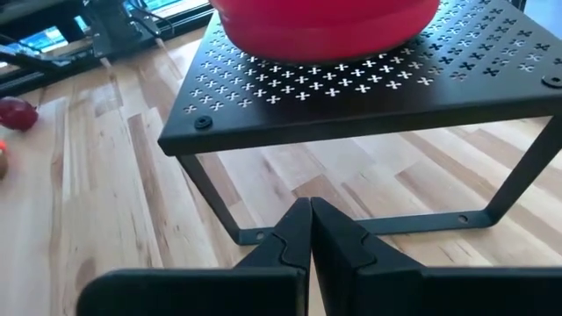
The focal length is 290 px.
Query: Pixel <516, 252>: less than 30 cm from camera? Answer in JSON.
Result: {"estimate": true}
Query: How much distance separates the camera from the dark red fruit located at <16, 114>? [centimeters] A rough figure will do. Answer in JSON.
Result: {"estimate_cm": 41}
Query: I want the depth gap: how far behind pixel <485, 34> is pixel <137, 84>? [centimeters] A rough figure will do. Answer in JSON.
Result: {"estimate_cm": 31}
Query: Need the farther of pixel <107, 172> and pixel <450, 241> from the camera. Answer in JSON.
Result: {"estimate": "pixel <107, 172>"}
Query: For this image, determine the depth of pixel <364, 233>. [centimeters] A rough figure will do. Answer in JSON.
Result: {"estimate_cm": 7}
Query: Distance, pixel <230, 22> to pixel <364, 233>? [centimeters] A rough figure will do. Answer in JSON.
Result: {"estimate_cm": 14}
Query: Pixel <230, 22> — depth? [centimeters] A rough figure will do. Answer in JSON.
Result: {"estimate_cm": 16}
